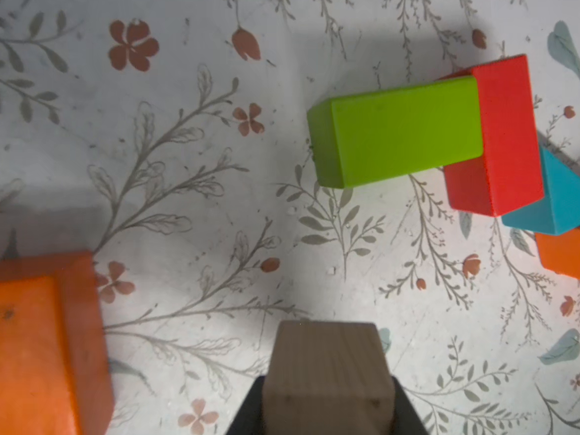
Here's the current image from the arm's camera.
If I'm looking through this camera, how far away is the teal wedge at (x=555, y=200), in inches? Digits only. 5.3
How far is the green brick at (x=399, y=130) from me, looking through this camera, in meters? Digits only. 0.114
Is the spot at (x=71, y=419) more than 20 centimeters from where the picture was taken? no
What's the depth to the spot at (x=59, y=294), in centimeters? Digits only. 10.1
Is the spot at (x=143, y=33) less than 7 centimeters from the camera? no
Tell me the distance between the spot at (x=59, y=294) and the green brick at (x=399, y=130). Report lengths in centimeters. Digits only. 11.5
